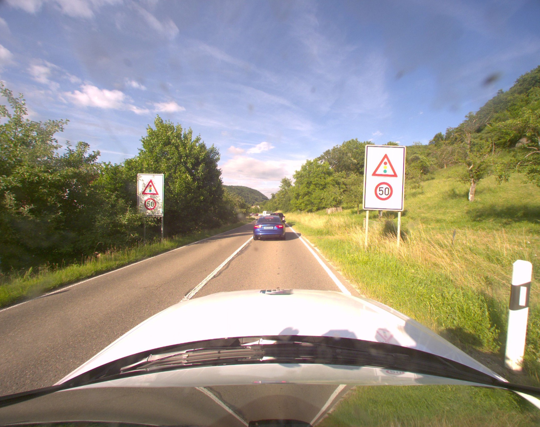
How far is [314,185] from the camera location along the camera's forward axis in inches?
1720

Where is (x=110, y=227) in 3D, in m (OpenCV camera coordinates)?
(-6.75, 0.61, 8.36)

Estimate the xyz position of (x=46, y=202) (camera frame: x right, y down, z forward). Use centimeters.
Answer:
(-832, -34, 740)

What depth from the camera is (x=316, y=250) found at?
829 centimetres

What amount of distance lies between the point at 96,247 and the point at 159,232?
4.80 m

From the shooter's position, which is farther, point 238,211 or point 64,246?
point 238,211

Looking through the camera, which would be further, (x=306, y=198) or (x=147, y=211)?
(x=306, y=198)

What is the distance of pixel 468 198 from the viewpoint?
18.6 m

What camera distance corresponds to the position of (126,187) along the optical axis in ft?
36.2

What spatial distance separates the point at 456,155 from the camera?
1778 centimetres

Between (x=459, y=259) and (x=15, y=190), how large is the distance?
43.3 feet

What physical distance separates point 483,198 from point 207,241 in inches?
894

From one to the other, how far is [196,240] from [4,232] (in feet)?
22.8

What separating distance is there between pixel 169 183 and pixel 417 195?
109 ft

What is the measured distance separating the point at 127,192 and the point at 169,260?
7209 millimetres

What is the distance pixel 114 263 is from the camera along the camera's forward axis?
5972mm

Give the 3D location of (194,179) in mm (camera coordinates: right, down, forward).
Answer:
(-6211, -2565, 15867)

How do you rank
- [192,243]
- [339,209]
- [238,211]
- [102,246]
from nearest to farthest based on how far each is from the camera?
[102,246]
[192,243]
[339,209]
[238,211]

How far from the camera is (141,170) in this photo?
12.6 m

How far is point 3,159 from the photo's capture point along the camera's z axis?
6919mm

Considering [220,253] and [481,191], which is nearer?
[220,253]

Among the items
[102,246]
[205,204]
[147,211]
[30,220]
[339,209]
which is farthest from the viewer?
[339,209]

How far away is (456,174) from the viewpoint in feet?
60.8
